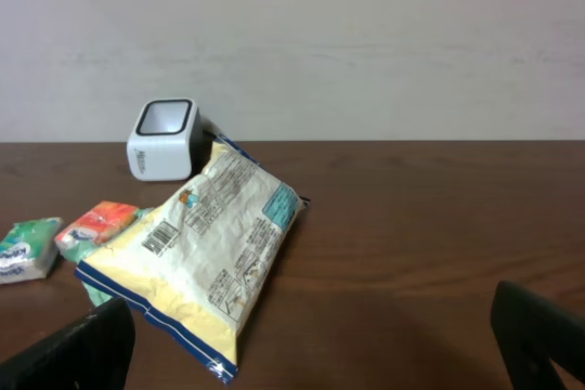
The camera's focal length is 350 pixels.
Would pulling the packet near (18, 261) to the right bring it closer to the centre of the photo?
yes

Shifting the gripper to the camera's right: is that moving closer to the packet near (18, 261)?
no

